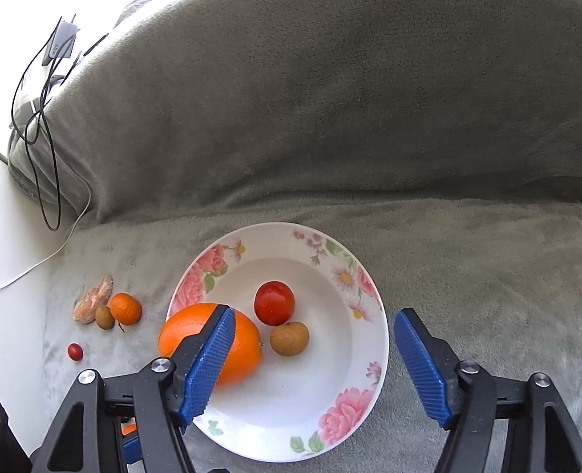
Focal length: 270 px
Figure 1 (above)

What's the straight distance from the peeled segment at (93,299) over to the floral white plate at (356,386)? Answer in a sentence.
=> The peeled segment at (93,299) and the floral white plate at (356,386) are 32.5 cm apart.
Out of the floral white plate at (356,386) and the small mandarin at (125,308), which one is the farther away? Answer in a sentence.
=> Of the floral white plate at (356,386) and the small mandarin at (125,308), the one farther from the camera is the small mandarin.
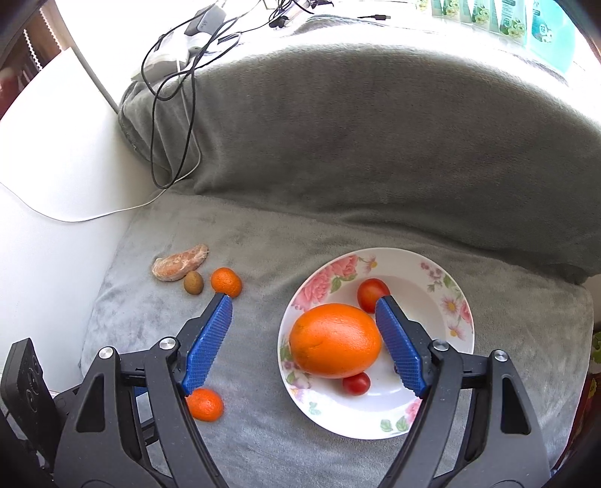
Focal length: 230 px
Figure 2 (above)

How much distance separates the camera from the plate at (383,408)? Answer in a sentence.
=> The z-distance from the camera to the plate at (383,408) is 15.4 cm.
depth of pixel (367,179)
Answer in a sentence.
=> The distance from the camera to pixel (367,179) is 22.9 cm.
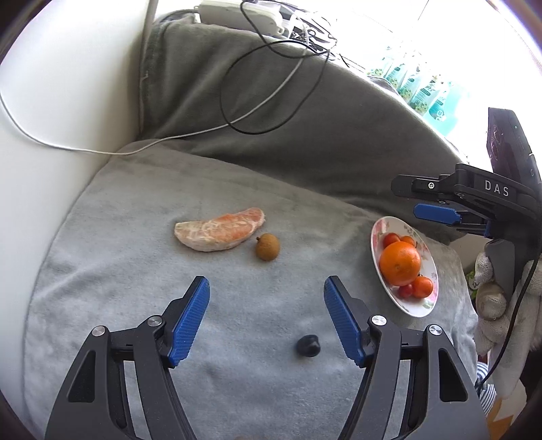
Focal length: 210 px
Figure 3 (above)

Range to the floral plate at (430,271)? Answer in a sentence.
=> The estimated depth of the floral plate at (430,271) from the camera is 28.9 cm.
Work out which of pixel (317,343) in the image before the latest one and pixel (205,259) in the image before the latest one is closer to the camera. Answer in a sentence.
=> Of pixel (205,259) in the image before the latest one and pixel (317,343) in the image before the latest one, the one nearer the lens is pixel (317,343) in the image before the latest one.
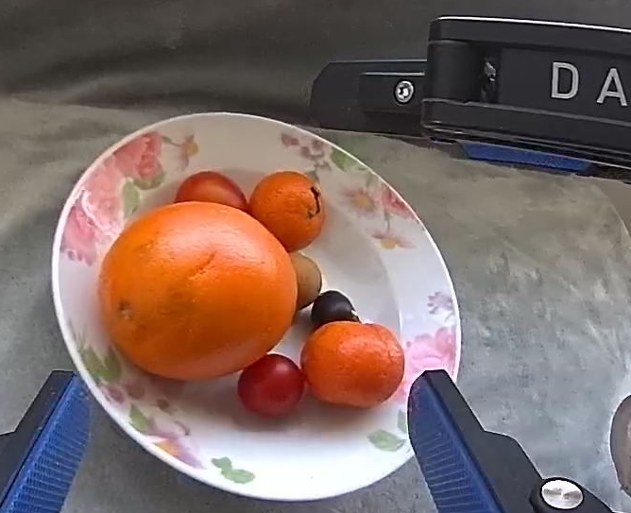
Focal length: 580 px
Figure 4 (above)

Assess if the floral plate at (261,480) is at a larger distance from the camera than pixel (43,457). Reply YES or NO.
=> YES.
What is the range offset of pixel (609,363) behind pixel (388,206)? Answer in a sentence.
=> Along the depth axis, pixel (609,363) lies beyond pixel (388,206) by 5.8 cm.
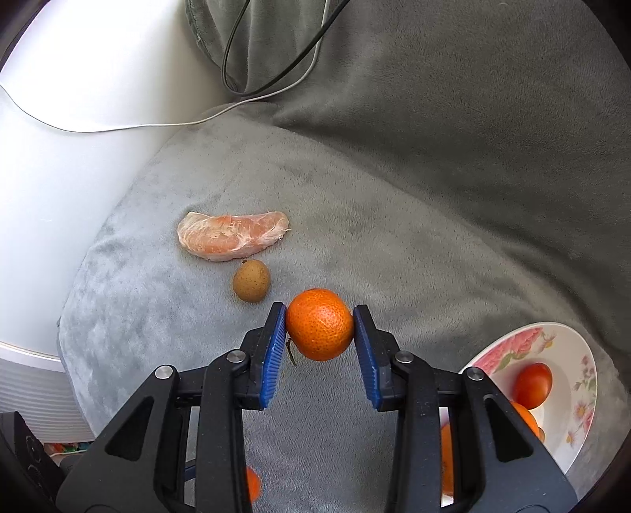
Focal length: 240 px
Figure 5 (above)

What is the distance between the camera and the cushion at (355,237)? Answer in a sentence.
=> The camera's distance to the cushion at (355,237) comes out to 17.4 cm.
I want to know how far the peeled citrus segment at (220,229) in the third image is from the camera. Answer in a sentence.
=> Judging by eye, the peeled citrus segment at (220,229) in the third image is 21.3 cm from the camera.
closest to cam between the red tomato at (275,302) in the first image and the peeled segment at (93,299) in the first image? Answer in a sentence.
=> Of the red tomato at (275,302) in the first image and the peeled segment at (93,299) in the first image, the shallower in depth is the red tomato.
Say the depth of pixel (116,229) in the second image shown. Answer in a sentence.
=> From where the picture was taken, pixel (116,229) in the second image shown is about 36.0 cm away.
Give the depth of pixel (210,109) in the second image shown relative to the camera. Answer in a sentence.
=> From where the picture was taken, pixel (210,109) in the second image shown is about 21.7 cm away.
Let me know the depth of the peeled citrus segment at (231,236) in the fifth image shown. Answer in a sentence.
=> The peeled citrus segment at (231,236) in the fifth image shown sits 17.0 cm from the camera.
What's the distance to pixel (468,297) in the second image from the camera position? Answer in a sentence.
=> The distance between the lens and pixel (468,297) in the second image is 18.9 cm.
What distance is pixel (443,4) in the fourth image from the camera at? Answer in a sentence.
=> Along the camera's viewing axis, pixel (443,4) in the fourth image is 30.8 cm out.
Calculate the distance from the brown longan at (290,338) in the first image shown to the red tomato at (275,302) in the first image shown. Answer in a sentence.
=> The distance of the brown longan at (290,338) in the first image shown from the red tomato at (275,302) in the first image shown is about 2.7 cm.
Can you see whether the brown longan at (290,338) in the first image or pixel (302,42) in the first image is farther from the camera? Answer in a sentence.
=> Between the brown longan at (290,338) in the first image and pixel (302,42) in the first image, the more distant from the lens is the brown longan at (290,338) in the first image.
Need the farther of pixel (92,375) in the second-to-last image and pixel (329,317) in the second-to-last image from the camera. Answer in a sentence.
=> Of pixel (92,375) in the second-to-last image and pixel (329,317) in the second-to-last image, the one with the larger depth is pixel (329,317) in the second-to-last image.
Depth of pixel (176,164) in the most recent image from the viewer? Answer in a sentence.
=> Along the camera's viewing axis, pixel (176,164) in the most recent image is 24.7 cm out.
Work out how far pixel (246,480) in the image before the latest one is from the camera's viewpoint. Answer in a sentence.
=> Measured from the camera, pixel (246,480) in the image before the latest one is 18.7 cm away.
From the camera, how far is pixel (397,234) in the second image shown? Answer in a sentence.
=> Looking through the camera, pixel (397,234) in the second image shown is about 25.6 cm away.
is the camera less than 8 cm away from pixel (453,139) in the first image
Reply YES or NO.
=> NO.
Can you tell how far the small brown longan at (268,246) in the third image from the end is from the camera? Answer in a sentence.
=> The camera sees the small brown longan at (268,246) in the third image from the end at a depth of 22.5 cm.
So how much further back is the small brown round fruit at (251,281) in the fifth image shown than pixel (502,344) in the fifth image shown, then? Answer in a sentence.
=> Measured from the camera, the small brown round fruit at (251,281) in the fifth image shown sits behind pixel (502,344) in the fifth image shown by 5.3 cm.
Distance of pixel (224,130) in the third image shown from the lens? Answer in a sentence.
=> From where the picture was taken, pixel (224,130) in the third image shown is about 29.9 cm away.
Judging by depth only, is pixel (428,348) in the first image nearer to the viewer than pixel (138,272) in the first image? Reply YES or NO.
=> YES.
